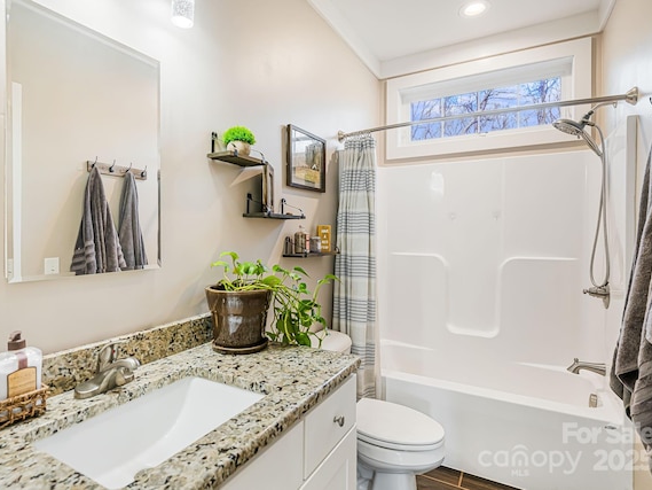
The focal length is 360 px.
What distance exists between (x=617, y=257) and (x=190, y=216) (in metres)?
1.96

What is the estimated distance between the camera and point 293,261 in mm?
1908

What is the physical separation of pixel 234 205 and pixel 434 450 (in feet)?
4.32

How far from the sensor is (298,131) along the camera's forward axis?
189 cm

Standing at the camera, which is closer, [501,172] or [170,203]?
[170,203]

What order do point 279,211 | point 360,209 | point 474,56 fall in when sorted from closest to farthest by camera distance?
1. point 279,211
2. point 360,209
3. point 474,56

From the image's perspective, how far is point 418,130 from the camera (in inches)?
115

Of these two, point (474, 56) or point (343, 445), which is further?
point (474, 56)

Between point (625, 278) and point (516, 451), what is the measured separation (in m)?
0.98

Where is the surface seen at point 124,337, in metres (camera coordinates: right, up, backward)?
(-0.59, -0.27, -1.03)

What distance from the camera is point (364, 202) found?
7.26ft

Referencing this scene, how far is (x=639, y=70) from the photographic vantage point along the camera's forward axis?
162 centimetres

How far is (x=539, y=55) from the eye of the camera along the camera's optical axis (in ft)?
8.17

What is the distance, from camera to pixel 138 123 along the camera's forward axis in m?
1.11

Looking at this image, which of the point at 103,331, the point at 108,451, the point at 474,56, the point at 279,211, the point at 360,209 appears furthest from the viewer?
the point at 474,56

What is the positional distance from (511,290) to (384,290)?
874 millimetres

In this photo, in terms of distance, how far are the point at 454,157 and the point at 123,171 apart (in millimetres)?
2354

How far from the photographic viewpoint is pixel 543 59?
2485 millimetres

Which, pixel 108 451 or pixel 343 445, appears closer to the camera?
pixel 108 451

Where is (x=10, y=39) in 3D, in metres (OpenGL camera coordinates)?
(-0.74, 0.48, -0.83)

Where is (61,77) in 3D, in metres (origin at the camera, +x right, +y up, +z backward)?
(-0.69, 0.44, -0.92)

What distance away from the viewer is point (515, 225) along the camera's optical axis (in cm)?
254

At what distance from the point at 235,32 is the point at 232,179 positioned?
2.00 feet
